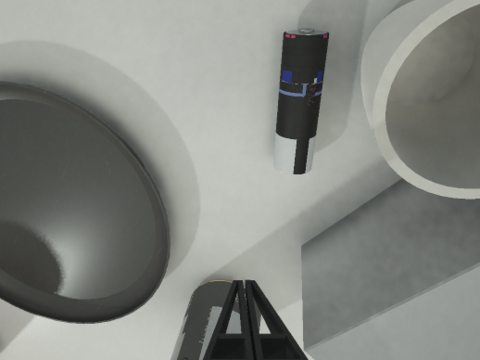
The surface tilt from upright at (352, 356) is 90°.
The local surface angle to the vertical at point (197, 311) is 0°.
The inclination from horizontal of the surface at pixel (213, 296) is 90°.
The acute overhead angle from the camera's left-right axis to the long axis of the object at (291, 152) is 88°.
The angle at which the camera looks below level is 62°.
